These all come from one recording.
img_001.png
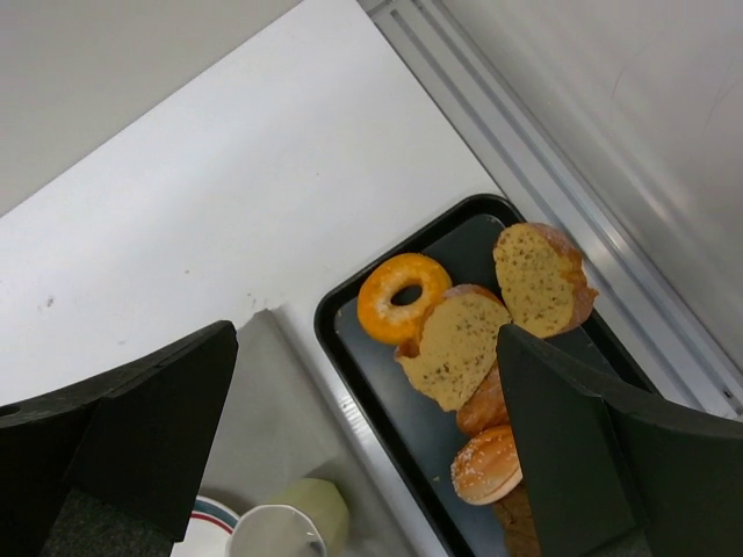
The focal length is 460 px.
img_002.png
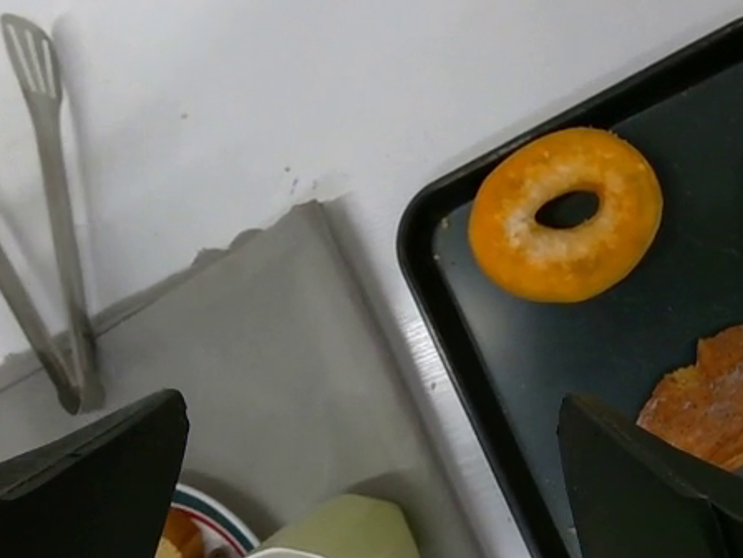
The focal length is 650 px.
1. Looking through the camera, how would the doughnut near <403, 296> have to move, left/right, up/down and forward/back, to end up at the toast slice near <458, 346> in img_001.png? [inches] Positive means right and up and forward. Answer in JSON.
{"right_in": 1.9, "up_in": -1.7, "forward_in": -2.1}
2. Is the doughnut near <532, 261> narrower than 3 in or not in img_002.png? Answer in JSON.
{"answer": false}
